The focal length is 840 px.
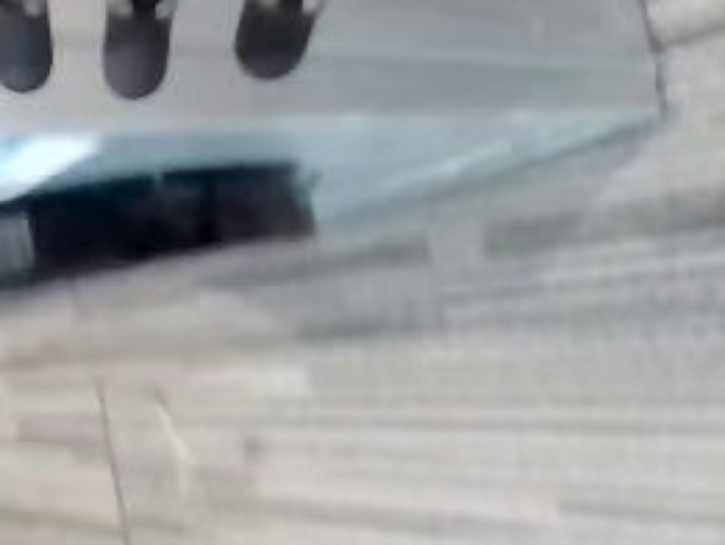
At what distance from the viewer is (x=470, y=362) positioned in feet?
2.701

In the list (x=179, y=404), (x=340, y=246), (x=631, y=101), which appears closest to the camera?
(x=631, y=101)

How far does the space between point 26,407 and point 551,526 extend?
833 mm

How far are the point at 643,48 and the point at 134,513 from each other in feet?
2.881

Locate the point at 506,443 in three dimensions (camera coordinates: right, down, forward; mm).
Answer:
(117, 147, 821)

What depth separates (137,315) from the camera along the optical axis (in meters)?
1.085

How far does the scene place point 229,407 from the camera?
1.017 m

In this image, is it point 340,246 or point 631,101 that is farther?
point 340,246

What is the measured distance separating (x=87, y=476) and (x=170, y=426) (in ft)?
0.781

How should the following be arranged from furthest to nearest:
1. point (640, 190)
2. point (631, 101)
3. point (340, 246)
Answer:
1. point (340, 246)
2. point (640, 190)
3. point (631, 101)

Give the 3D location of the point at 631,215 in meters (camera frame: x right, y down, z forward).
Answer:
(0.194, -0.046, 0.715)

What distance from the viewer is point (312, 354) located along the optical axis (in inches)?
36.47

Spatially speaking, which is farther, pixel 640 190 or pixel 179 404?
pixel 179 404

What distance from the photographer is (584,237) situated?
2.422 ft

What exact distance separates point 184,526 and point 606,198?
0.685m

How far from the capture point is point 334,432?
934 mm

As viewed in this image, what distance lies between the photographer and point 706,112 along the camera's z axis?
2.197 ft

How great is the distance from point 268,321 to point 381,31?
57.9 centimetres

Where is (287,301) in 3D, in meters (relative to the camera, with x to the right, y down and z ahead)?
(-0.081, 0.032, 0.932)

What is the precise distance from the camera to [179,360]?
1.053 metres

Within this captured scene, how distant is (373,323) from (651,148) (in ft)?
0.990

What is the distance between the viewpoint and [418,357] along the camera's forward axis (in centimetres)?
85.5

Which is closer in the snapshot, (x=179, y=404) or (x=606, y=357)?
(x=606, y=357)
